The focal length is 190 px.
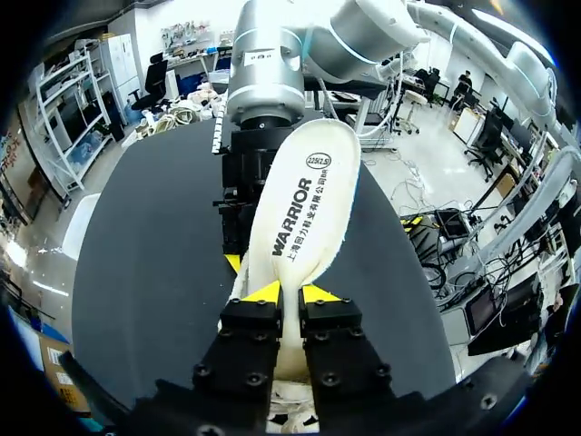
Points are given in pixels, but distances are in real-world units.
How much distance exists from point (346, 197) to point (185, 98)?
4.946 feet

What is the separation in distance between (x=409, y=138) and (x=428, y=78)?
2578 millimetres

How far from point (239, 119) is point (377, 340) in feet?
1.062

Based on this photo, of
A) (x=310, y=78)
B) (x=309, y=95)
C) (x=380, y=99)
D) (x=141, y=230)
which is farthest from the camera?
(x=380, y=99)

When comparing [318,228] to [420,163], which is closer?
[318,228]

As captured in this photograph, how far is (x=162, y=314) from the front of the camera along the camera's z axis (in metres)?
0.198

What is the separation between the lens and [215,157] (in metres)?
0.396

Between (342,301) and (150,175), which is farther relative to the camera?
(150,175)

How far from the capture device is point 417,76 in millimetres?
2682

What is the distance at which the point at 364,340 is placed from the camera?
62mm

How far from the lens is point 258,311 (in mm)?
76

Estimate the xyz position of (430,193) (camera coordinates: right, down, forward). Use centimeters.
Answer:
(132.5, -19.7, 148.4)

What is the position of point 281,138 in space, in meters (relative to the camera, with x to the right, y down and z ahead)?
(-0.011, -0.076, 0.185)

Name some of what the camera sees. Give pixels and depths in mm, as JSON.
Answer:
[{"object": "cream insole", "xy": [303, 204], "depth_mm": 125}]

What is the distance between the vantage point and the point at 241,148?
7.41 inches

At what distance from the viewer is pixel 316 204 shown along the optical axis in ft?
0.404

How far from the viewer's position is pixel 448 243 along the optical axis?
0.774 m

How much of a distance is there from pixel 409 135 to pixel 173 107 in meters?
2.683
